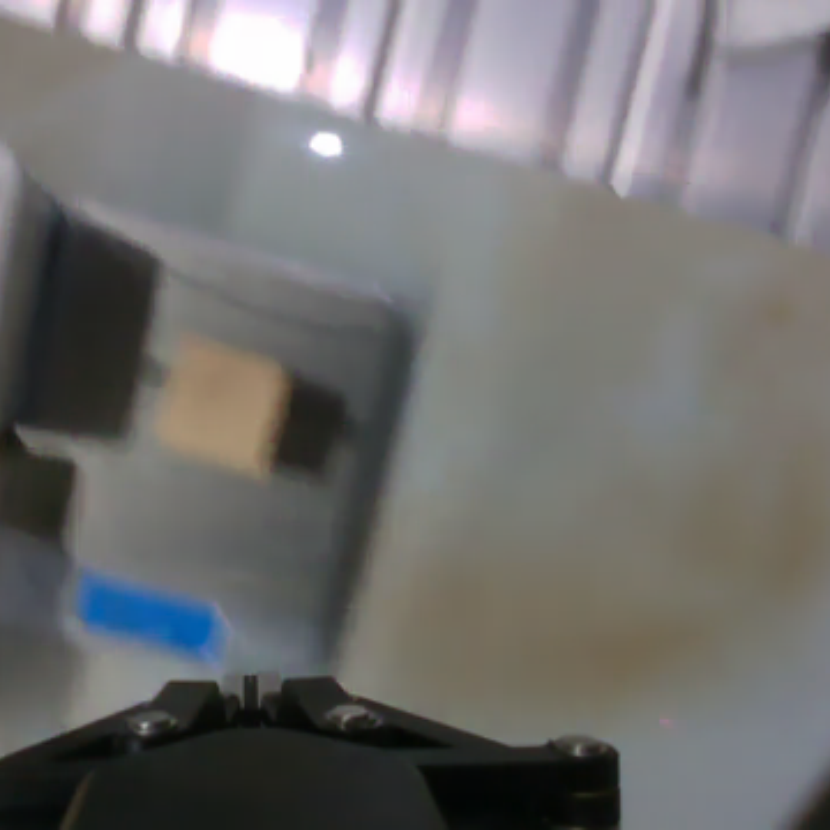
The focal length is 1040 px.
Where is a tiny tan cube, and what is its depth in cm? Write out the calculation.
Pixel: (224, 409)
Edge pixels: (163, 386), (283, 426)
Size in pixels = sqrt((283 - 163)^2 + (426 - 386)^2) = 126 px
True size ≈ 3.5 cm
Distance = focal length * true size / size in pixels = 1040 * 3.5 / 126 = 28.9 cm
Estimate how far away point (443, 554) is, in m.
0.332
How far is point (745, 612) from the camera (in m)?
0.335
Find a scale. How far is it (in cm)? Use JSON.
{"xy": [319, 499], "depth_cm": 31.9}
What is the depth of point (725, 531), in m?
0.335
